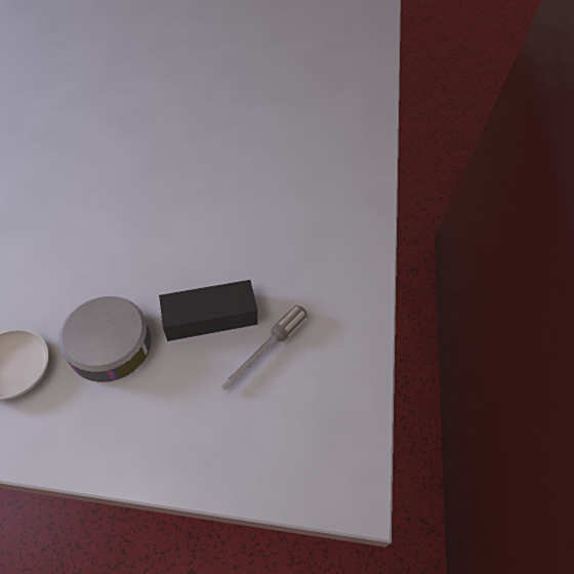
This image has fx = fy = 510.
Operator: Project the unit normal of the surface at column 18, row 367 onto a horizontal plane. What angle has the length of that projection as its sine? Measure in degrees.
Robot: 0
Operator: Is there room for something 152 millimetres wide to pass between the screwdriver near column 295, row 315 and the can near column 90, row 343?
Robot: No
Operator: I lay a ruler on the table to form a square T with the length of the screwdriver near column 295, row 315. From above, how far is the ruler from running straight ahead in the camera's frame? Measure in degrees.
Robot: 49
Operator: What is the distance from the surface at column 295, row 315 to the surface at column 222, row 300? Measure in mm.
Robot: 79
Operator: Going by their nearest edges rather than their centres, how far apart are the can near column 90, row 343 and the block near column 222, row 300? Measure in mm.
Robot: 15
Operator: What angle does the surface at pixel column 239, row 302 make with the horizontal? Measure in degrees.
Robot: 0
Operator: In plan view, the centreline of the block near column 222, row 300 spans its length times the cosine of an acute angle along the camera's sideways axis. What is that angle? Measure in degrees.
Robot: 13
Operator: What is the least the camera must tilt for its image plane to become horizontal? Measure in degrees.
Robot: 34
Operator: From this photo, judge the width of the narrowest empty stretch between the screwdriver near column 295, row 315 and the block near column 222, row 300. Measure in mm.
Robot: 18
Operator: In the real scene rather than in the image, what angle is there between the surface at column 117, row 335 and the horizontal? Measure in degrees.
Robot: 0
